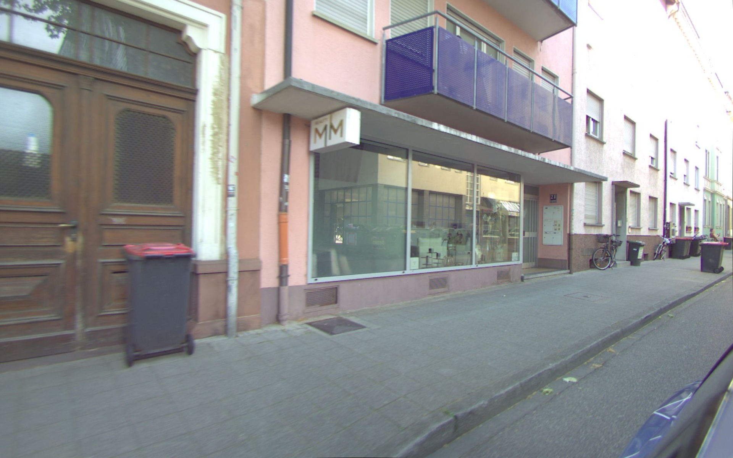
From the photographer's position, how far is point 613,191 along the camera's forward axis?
1343cm

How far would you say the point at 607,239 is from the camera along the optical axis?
41.2 ft

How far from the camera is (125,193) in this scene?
4046 mm

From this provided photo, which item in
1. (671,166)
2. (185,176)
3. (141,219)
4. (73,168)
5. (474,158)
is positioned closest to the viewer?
(73,168)

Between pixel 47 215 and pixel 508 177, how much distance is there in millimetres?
10069

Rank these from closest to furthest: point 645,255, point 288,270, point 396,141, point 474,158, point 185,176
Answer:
point 185,176, point 288,270, point 396,141, point 474,158, point 645,255

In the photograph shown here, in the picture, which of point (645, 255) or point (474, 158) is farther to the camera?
point (645, 255)

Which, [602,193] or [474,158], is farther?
[602,193]

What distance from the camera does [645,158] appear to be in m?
16.1

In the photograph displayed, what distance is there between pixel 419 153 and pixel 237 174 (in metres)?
4.04

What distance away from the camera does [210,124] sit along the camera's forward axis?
4369 millimetres

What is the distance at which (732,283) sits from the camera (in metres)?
10.9

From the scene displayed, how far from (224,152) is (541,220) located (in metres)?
10.3

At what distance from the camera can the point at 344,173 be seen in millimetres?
6220

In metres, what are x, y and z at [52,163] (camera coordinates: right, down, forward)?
(-2.98, -0.57, 3.65)

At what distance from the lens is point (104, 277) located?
391 centimetres

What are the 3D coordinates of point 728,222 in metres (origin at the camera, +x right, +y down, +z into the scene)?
(30.12, -0.14, 31.14)

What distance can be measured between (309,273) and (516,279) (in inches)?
228

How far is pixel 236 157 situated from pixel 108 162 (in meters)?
1.28

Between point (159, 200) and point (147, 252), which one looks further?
point (159, 200)

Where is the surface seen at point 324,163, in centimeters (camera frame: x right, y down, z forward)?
(-59, -94, 605)

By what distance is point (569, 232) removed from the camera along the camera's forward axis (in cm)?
1101

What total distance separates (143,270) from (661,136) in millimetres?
22243
